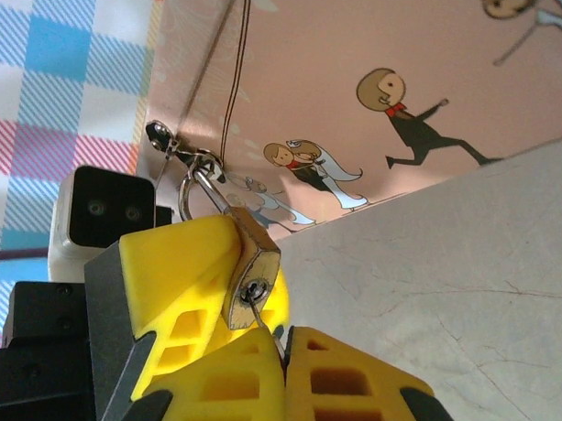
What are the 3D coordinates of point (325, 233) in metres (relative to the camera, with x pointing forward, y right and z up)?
(0.300, 0.037, -0.019)

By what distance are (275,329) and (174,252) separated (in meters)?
0.049

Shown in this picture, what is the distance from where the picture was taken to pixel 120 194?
0.588 feet

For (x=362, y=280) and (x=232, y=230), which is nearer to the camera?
(x=232, y=230)

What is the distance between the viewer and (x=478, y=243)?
170mm

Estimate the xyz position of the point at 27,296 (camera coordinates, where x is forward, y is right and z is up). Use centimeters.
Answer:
(13.2, -9.4, -3.2)

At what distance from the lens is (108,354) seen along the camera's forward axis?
0.346 ft

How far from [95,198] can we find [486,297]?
0.615 feet

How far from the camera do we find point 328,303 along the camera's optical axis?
0.281 metres

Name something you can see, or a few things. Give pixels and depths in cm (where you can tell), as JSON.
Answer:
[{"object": "silver U-shackle", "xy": [209, 190]}, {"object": "pale marbled table", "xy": [466, 296], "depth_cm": 17.2}, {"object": "thin greyish metal key", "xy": [258, 314], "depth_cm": 11.3}]

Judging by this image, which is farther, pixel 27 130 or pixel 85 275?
pixel 27 130

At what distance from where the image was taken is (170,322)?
0.099 metres

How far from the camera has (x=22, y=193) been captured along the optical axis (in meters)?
0.585

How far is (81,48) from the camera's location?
1.983 feet

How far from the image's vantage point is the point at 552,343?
0.136 m

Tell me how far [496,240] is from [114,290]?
0.158 metres

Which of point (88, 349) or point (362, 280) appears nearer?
point (88, 349)

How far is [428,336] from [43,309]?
17.8 centimetres
